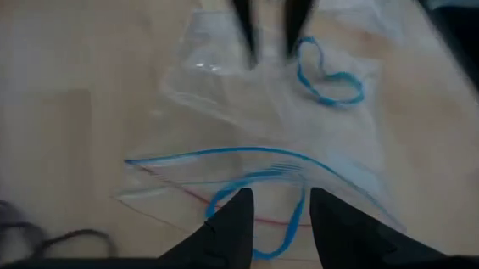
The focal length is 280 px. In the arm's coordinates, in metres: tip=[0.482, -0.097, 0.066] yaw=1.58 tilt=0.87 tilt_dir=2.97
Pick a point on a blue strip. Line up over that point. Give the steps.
Blue strip: pixel (341, 76)
Going straight down, the gripper lands at: (256, 232)
Gap right in the picture ≈ 0.071 m
Gap up in the picture ≈ 0.131 m
Picture right, in the arm's axes = (cos(yaw), sin(yaw)) = (cos(1.58), sin(1.58)) = (-0.009, 1.000)
Picture up, in the arm's axes = (-sin(yaw), cos(yaw)) = (-1.000, -0.009)
Move = gap right · picture right + gap up · picture up = 0.071 · (-0.009, 1.000) + 0.131 · (-1.000, -0.009) = (-0.132, 0.070) m
New position = tip + move = (0.482, -0.097) + (-0.132, 0.070) = (0.350, -0.027) m
Distance to move = √((-0.132)² + 0.070²) = 0.149 m
Lined up before the move (within 0.02 m)? 0.149 ≥ 0.02, so no
